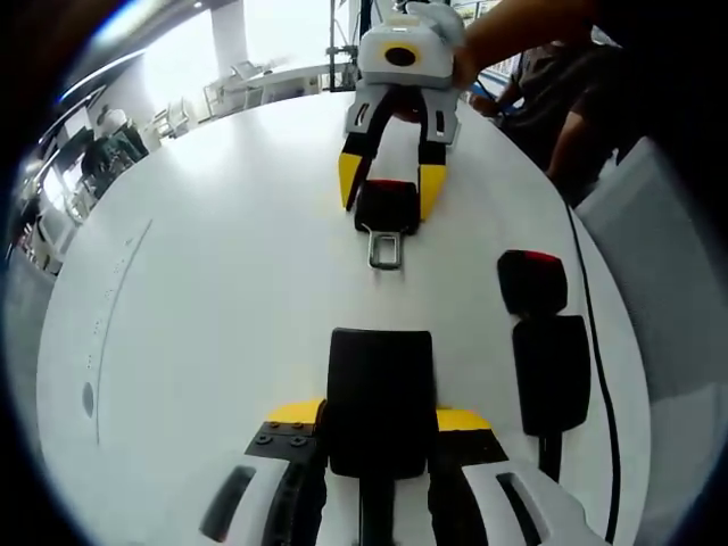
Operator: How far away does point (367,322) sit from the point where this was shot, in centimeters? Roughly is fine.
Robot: About 15 centimeters
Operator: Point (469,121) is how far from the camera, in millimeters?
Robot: About 347 millimeters
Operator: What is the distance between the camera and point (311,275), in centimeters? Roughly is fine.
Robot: About 17 centimeters
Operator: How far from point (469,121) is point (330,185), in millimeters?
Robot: About 332 millimeters
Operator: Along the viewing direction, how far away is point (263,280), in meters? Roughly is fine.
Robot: About 0.16 meters
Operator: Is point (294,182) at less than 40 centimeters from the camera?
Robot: Yes
